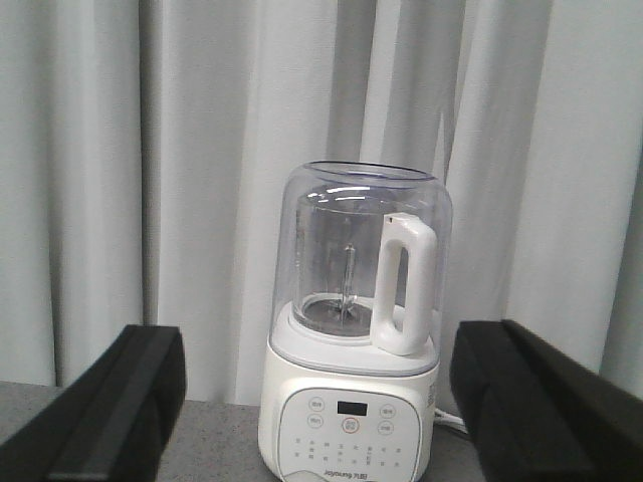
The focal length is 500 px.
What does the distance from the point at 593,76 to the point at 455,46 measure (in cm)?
17.3

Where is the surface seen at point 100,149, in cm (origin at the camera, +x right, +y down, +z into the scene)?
(-28.6, -9.9, 64.5)

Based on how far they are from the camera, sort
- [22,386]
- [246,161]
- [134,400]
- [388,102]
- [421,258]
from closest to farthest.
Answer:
[134,400] < [421,258] < [388,102] < [246,161] < [22,386]

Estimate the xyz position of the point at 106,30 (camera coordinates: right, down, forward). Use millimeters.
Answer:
(-262, -237, 608)

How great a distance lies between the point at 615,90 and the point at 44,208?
762 millimetres

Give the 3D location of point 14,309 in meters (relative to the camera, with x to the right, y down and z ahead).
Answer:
(-0.435, 0.119, 0.707)

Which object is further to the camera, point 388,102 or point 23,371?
point 23,371

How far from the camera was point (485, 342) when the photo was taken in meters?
0.100

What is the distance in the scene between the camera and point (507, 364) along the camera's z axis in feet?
0.307

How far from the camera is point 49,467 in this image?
67 mm

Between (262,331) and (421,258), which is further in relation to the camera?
(262,331)

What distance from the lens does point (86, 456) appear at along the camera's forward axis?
0.070 metres

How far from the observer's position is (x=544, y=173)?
2.174 ft

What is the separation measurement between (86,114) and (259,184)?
244 millimetres

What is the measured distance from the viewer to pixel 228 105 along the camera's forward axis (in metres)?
0.663

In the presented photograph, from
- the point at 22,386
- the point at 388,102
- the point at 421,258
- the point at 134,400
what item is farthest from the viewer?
the point at 22,386

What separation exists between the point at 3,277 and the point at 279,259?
0.403 m

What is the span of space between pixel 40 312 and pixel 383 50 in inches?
23.41

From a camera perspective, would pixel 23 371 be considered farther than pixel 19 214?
Yes

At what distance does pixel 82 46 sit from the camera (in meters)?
0.630

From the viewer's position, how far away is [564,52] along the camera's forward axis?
2.079ft

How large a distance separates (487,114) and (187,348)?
1.684 ft

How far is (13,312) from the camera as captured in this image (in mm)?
708
